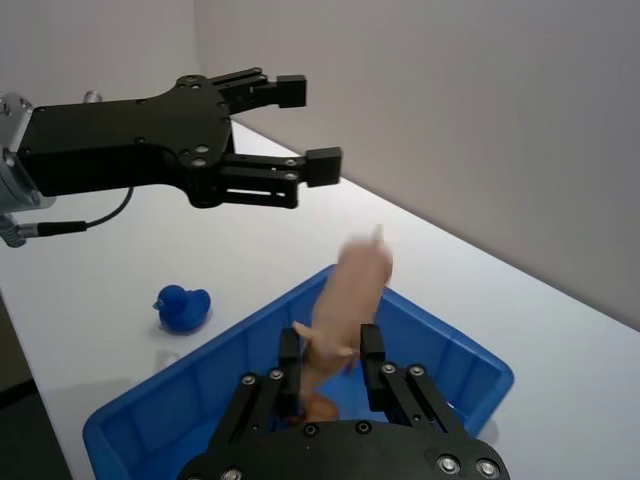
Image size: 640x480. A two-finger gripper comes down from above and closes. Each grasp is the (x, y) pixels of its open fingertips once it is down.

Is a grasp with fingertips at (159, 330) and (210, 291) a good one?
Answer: Yes

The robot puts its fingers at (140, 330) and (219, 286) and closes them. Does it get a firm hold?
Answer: Yes

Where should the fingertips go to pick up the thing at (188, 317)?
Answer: [[149, 331], [216, 290]]

